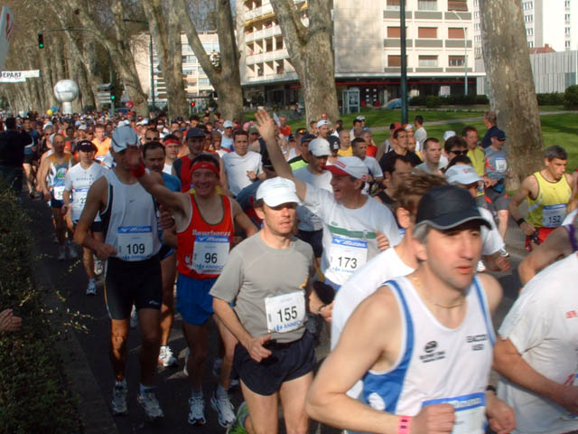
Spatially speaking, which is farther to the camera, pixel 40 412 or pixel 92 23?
pixel 92 23

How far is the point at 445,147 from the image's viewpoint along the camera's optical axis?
31.8 feet

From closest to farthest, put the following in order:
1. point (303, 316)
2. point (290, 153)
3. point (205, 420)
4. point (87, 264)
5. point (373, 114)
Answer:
point (303, 316) → point (205, 420) → point (87, 264) → point (290, 153) → point (373, 114)

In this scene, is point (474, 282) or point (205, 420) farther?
point (205, 420)

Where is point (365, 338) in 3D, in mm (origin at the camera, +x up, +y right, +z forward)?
(-391, 246, 2354)

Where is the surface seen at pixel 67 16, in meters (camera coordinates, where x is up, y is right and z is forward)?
(12.90, -14.30, 47.12)

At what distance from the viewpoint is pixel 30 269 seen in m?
6.48

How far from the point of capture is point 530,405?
3.09m

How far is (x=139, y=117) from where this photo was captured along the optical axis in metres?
35.8

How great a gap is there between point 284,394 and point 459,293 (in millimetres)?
2043

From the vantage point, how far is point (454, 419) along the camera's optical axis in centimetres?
226

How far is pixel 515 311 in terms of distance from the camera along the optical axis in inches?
120

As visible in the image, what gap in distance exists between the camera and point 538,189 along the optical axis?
738cm

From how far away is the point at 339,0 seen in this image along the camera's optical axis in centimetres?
7681

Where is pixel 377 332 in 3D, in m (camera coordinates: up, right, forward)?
(-0.37, 0.29, 2.35)

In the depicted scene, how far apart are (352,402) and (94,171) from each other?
27.2 feet

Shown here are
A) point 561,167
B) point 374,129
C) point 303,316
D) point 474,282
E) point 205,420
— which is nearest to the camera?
point 474,282

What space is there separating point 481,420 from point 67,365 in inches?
184

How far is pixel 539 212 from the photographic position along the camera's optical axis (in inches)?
292

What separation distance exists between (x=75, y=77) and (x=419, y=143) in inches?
1854

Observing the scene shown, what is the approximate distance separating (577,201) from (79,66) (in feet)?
193

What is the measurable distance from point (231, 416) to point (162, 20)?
3026cm

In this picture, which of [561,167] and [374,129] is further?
[374,129]
